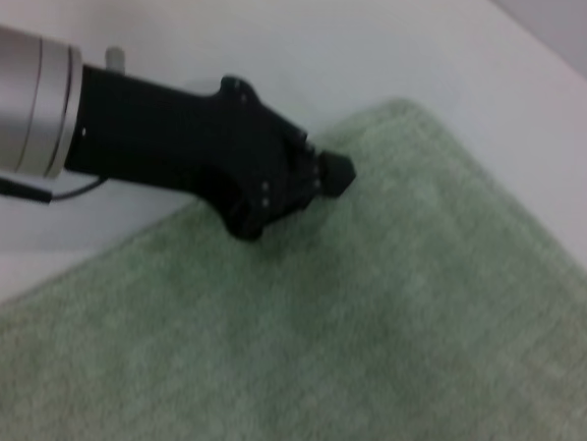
How much distance separates the camera from the spot at pixel (112, 339)? Answer in cm. Answer in a sentence.
The camera sees the spot at pixel (112, 339) at a depth of 28.6 cm.
Which is further into the scene, the spot at pixel (454, 30) or the spot at pixel (71, 204)? Answer in a sentence.
Between the spot at pixel (454, 30) and the spot at pixel (71, 204), the more distant from the lens is the spot at pixel (454, 30).
Which has the lower depth value, the spot at pixel (520, 3) or the spot at pixel (225, 251)? Answer in a sentence.
In the depth comparison of the spot at pixel (520, 3) and the spot at pixel (225, 251), the closer one is the spot at pixel (225, 251).
